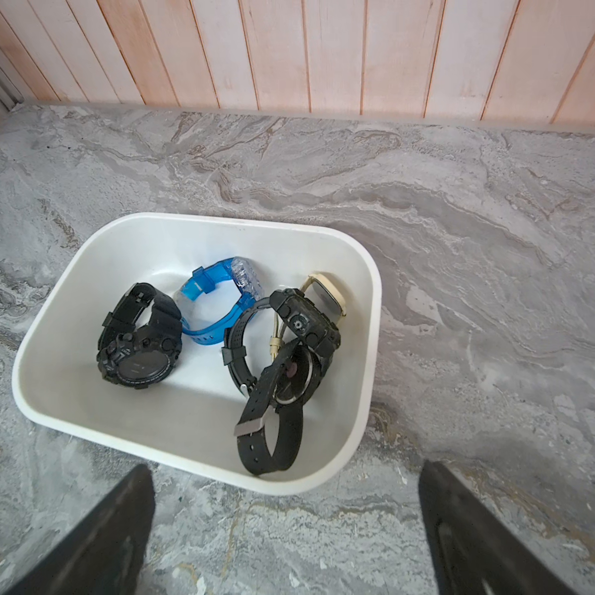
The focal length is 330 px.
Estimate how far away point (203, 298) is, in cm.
30.9
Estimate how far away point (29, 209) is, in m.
0.429
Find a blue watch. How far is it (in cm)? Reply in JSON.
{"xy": [235, 269], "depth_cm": 27.4}
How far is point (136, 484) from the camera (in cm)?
8.6
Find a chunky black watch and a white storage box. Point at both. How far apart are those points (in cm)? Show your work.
Chunky black watch: pixel (136, 358), depth ~ 24.4 cm
White storage box: pixel (172, 422), depth ~ 25.9 cm
Difference across the image ~ 5.4 cm
Depth difference = 25.9 - 24.4 = 1.5 cm
Straight-line distance = sqrt(difference across the image**2 + depth difference**2) = sqrt(5.4**2 + 1.5**2) = 5.6 cm
